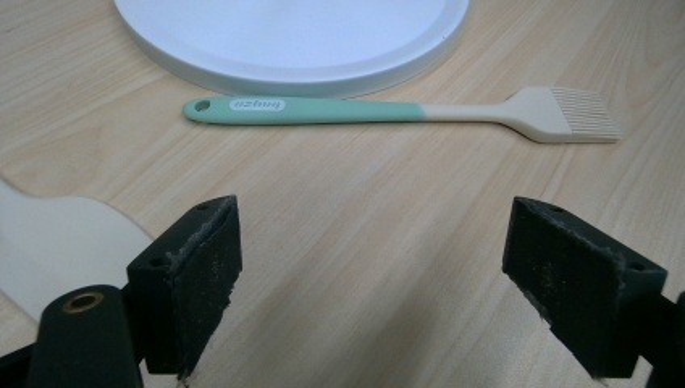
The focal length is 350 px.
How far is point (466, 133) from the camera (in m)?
0.167
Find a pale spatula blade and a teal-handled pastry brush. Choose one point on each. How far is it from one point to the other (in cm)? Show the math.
Pale spatula blade: pixel (57, 243), depth ≈ 12.8 cm
Teal-handled pastry brush: pixel (388, 110), depth ≈ 16.2 cm
Difference in the image plane ≈ 13.8 cm
Depth difference = 16.2 - 12.8 = 3.4 cm
Straight-line distance = sqrt(difference in the image plane^2 + depth difference^2) = sqrt(13.8^2 + 3.4^2) = 14.2 cm
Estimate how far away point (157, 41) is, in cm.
16.9
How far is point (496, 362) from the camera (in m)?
0.118
